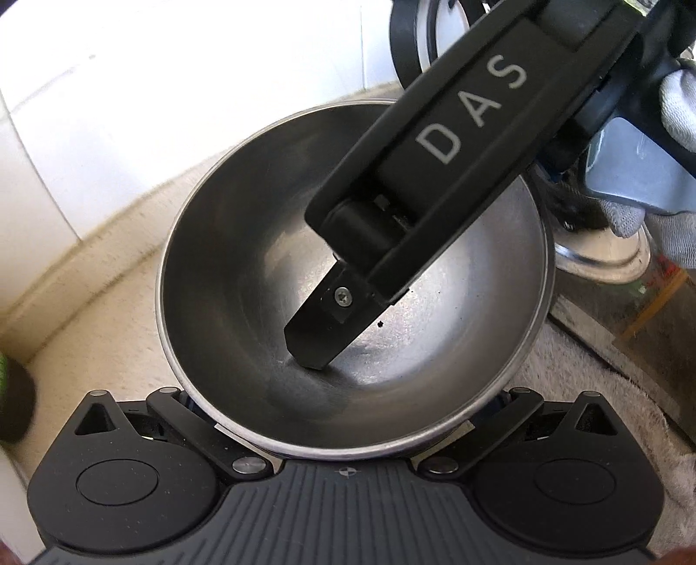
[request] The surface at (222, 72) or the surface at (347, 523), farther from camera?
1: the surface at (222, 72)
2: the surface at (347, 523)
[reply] 1: the surface at (222, 72)
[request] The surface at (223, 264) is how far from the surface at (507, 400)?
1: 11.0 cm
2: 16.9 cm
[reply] 1: 11.0 cm
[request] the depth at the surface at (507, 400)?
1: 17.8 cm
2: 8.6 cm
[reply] 2: 8.6 cm
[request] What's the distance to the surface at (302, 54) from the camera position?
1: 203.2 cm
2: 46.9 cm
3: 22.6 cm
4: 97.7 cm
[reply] 3: 22.6 cm
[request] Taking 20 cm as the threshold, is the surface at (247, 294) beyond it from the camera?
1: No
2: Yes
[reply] 1: No
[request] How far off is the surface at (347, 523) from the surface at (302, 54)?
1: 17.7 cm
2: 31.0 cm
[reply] 2: 31.0 cm
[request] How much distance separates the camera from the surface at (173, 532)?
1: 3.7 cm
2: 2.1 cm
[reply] 1: 3.7 cm
